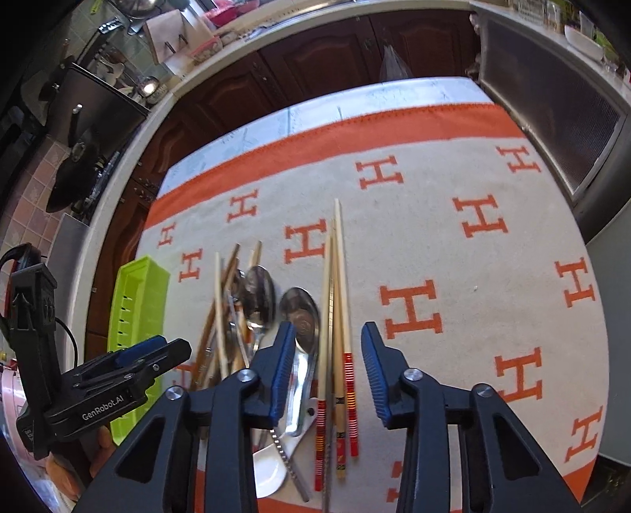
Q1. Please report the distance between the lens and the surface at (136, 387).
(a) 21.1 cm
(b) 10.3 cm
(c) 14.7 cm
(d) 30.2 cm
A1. b

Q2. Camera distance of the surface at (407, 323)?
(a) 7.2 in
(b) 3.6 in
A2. a

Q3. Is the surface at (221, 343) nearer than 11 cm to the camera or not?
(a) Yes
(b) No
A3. b

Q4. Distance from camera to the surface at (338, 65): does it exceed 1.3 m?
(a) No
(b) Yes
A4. a

